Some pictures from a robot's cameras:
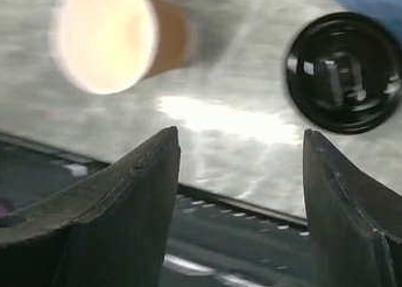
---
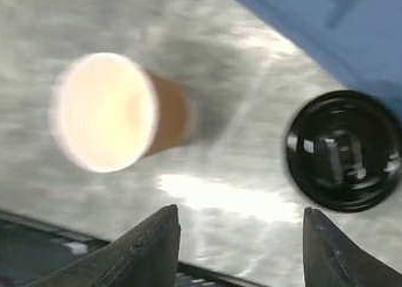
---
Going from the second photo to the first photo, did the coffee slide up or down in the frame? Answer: up
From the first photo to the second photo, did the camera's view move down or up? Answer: up
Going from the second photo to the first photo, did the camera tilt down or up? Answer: down
